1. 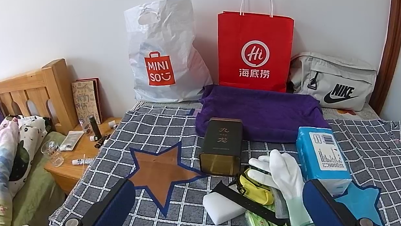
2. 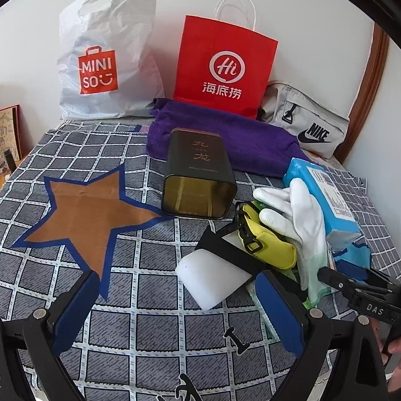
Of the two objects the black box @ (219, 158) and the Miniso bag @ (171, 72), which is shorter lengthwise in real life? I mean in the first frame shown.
black box
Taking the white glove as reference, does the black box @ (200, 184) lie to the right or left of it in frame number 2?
left
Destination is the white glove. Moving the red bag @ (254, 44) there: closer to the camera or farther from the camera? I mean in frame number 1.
closer
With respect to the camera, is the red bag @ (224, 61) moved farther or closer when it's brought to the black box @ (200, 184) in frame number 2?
closer
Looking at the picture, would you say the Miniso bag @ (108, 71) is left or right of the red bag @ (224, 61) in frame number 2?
left
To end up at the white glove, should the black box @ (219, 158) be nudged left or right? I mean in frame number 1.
right
